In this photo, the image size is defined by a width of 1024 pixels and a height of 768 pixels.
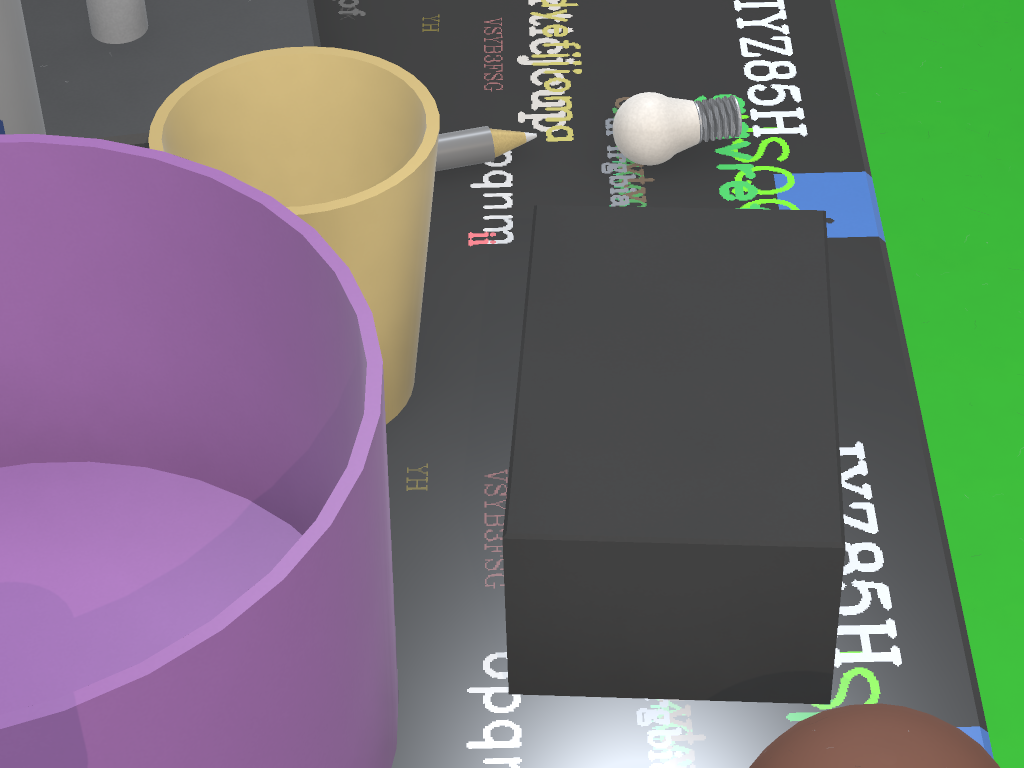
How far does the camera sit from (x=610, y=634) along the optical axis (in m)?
0.49

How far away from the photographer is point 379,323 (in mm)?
542

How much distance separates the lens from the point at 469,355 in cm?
58.9

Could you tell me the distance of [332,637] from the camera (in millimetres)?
427

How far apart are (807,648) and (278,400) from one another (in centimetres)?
12.7

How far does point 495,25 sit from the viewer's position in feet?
2.30

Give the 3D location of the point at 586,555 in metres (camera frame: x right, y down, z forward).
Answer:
(0.015, 0.035, 0.474)

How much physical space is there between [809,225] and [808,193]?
0.302 feet

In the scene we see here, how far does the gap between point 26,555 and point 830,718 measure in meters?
0.20

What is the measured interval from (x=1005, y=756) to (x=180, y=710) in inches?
52.98

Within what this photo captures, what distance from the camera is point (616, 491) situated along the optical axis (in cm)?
48.0

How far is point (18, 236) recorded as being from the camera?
515mm

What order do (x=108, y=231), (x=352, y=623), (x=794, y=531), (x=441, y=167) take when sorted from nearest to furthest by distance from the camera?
(x=352, y=623), (x=794, y=531), (x=108, y=231), (x=441, y=167)

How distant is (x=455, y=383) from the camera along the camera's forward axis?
0.58m

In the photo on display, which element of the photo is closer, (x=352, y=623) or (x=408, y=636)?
(x=352, y=623)

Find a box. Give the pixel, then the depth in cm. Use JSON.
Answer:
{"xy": [675, 458], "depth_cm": 48.7}

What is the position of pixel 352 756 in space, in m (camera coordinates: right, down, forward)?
(-0.031, 0.072, 0.455)

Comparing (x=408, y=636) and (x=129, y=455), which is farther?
(x=129, y=455)
